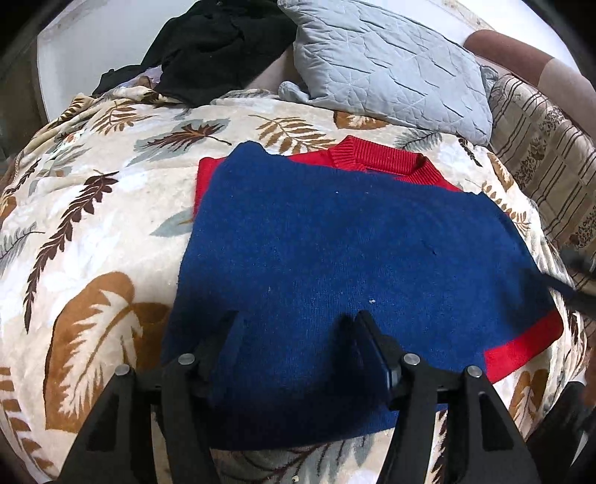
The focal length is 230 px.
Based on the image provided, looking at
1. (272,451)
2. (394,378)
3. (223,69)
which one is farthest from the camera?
(223,69)

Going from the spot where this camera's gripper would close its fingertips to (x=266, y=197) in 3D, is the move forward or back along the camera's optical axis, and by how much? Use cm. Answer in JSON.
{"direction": "forward", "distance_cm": 3.4}

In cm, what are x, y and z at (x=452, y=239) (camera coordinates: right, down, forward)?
(13.4, -1.4, 16.4)

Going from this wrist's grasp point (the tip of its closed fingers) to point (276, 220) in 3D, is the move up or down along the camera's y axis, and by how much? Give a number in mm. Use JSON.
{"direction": "up", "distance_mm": 59}

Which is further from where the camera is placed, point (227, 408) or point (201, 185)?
point (201, 185)

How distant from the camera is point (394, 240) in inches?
6.14

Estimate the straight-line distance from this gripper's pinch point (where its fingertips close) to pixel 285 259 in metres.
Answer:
0.034

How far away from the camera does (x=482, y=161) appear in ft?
1.189

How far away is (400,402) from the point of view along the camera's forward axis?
0.202 feet

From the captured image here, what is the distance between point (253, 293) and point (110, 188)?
0.218 meters

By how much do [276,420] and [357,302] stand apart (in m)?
0.080

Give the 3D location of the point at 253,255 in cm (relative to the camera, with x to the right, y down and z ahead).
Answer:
(-2.6, 0.0, 13.8)

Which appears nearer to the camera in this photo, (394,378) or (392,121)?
(394,378)

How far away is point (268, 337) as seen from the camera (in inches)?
4.48

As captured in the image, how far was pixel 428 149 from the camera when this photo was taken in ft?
1.180

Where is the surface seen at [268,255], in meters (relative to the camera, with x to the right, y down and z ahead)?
(-0.017, 0.000, 0.139)

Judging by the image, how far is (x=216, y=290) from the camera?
4.81 inches

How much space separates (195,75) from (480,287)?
566mm

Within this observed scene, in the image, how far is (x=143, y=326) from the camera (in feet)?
0.390

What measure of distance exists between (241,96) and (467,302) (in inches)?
19.28

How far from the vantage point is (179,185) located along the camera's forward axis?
0.652 feet

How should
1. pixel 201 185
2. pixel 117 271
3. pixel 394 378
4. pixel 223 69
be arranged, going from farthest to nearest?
pixel 223 69 > pixel 201 185 > pixel 117 271 > pixel 394 378

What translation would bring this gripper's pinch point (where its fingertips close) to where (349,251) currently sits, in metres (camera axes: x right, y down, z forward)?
(0.035, -0.037, 0.017)

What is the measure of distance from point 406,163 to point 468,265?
0.171 metres

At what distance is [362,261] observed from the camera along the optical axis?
14.4cm

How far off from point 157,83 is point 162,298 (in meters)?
0.535

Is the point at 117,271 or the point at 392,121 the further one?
the point at 392,121
